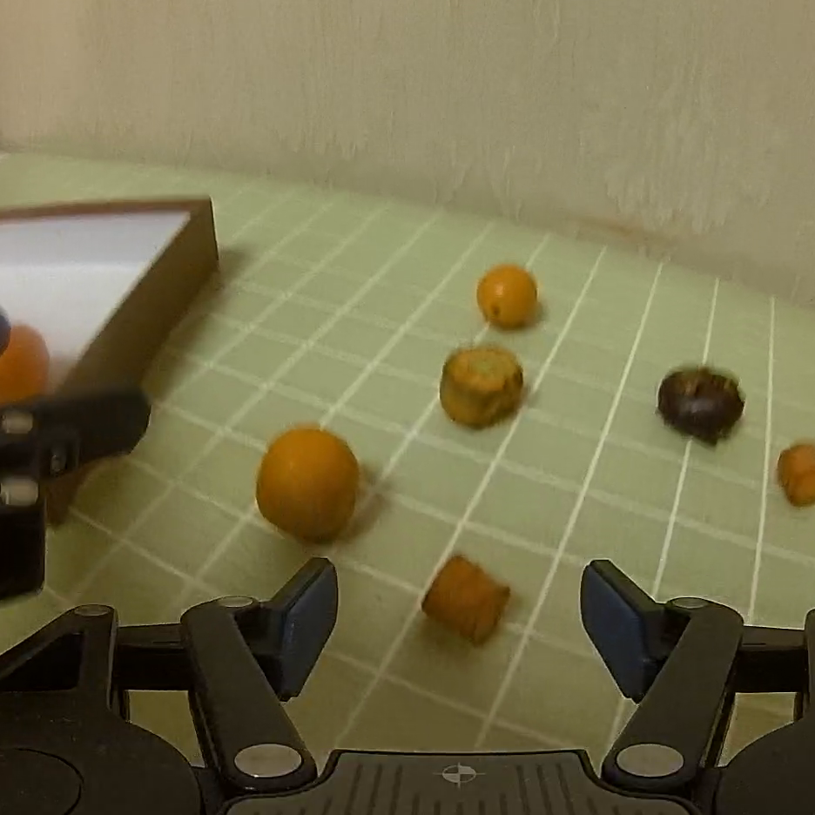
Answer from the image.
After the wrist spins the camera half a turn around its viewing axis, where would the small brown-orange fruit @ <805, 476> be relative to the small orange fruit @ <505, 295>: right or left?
left

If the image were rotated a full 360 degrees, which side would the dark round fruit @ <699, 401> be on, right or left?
right

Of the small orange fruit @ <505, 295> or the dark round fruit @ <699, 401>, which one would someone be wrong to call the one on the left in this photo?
the dark round fruit

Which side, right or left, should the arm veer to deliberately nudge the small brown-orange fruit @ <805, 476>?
right

